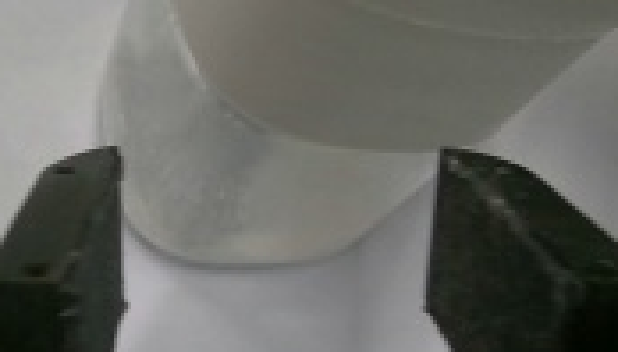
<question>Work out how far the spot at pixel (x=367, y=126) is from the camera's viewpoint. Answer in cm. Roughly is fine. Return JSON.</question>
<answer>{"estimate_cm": 13}</answer>
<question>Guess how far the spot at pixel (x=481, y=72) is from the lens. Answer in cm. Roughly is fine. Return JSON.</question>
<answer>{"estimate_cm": 12}</answer>
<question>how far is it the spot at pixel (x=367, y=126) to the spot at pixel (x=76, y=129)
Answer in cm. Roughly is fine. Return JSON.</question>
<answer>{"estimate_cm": 9}</answer>
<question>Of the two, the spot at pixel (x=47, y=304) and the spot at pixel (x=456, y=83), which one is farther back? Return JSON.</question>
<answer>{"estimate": "spot at pixel (x=456, y=83)"}</answer>
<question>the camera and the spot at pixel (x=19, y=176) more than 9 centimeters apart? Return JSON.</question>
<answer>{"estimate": true}</answer>
